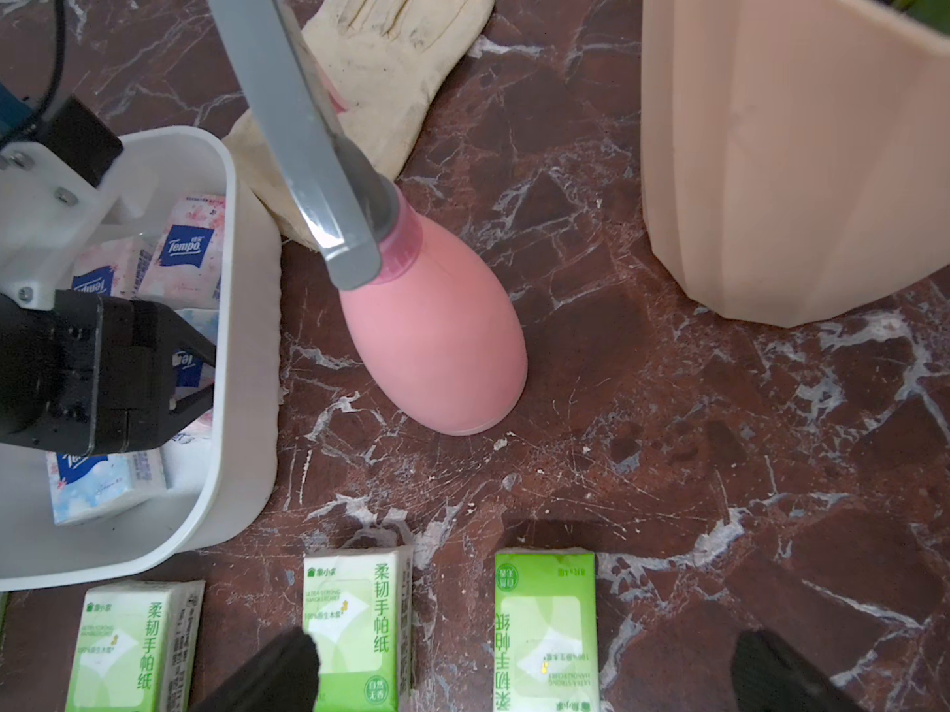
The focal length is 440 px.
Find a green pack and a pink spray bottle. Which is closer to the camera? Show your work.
Green pack: at (545, 581), depth ≈ 22.4 cm
Pink spray bottle: at (428, 308), depth ≈ 16.6 cm
Depths: 16.6 < 22.4
Closer: pink spray bottle
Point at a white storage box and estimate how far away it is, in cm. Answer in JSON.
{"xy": [223, 466], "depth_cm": 22.3}
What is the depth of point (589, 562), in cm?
22.6
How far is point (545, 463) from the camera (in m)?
0.267
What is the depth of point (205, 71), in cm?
37.1
